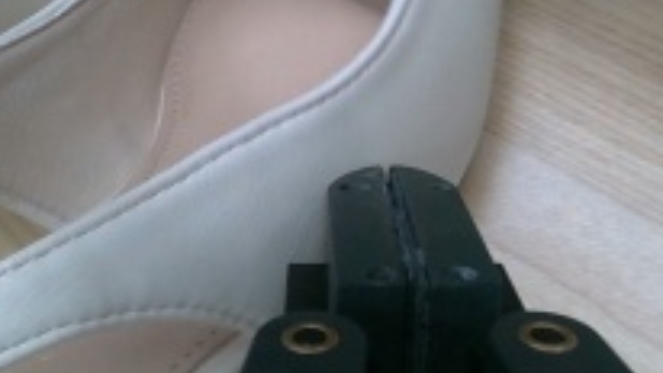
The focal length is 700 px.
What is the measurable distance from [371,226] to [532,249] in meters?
0.056

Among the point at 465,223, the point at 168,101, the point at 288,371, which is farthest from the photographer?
the point at 168,101

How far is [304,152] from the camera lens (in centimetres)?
10.5

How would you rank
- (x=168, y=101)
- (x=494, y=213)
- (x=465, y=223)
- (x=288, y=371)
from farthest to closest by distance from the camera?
(x=168, y=101) → (x=494, y=213) → (x=465, y=223) → (x=288, y=371)

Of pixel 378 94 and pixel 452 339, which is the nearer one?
pixel 452 339

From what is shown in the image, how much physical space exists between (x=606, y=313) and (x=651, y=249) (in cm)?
1.4

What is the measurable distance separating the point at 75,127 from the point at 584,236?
10.3 cm

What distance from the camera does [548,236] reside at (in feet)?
0.432

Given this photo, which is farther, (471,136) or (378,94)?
(471,136)

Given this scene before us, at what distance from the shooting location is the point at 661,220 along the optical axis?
127 mm

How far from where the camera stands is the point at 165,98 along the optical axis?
0.548 ft

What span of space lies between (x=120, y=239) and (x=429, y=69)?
0.058 meters

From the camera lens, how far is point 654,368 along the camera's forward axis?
0.119 m

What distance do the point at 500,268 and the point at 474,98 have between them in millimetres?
58

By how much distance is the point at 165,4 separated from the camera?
0.165 metres

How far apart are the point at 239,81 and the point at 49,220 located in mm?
52

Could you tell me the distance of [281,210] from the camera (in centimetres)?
10.1

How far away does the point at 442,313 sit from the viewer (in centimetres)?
7.7

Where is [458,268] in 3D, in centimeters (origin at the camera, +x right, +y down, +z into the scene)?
(1.4, 0.9, 7.9)

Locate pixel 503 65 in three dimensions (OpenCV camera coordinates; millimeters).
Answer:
(36, -25, 146)

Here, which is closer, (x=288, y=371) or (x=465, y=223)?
(x=288, y=371)

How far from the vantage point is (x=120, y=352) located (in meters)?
0.113

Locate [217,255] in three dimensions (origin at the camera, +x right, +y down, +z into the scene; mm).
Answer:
(-16, 9, 96)
